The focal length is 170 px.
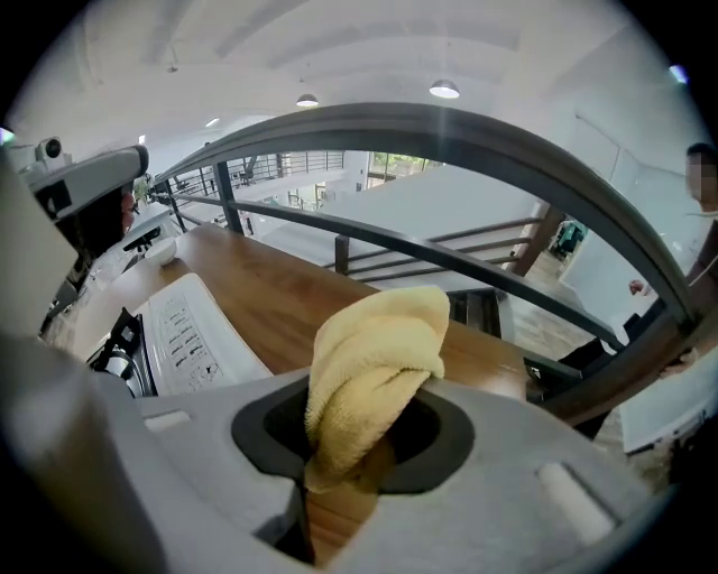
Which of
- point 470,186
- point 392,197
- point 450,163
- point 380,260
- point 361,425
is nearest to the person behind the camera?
point 361,425

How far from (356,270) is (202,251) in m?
2.078

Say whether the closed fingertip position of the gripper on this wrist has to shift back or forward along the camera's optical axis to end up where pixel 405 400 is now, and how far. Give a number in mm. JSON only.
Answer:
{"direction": "back", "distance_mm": 42}

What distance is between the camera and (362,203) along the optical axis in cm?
183.6

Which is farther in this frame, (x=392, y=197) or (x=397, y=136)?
(x=392, y=197)

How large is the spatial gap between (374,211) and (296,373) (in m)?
1.958

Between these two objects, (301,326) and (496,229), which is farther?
(496,229)

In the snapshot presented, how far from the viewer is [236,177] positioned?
12.995ft

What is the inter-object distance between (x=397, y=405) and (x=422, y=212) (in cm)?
180.9

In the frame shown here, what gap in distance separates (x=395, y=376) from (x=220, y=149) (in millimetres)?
704

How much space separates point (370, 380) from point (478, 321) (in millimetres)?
1696

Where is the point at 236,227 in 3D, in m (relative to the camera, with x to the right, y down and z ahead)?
(-0.505, -0.243, 0.619)

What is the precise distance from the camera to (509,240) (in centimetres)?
123.2

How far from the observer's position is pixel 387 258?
2.046 meters

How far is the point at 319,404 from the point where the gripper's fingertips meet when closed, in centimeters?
3.9

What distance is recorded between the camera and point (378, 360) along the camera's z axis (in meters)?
0.073

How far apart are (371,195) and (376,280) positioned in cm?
108.2

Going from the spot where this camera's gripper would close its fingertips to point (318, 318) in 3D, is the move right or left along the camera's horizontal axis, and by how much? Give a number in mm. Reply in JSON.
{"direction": "left", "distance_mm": 49}

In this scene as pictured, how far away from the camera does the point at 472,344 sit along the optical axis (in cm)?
22.4

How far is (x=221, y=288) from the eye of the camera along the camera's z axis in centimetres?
28.0

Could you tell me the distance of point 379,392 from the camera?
68mm

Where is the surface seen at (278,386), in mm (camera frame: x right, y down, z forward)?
(-36, 48, 69)

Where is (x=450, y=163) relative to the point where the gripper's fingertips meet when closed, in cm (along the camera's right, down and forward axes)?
(14.3, -22.6, 8.8)

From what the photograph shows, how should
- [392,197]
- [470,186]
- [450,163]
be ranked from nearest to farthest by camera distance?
[450,163] → [470,186] → [392,197]

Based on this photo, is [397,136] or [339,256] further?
[339,256]

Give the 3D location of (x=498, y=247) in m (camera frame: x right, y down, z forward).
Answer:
(1.368, -0.353, 1.323)

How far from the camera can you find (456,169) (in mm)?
1184
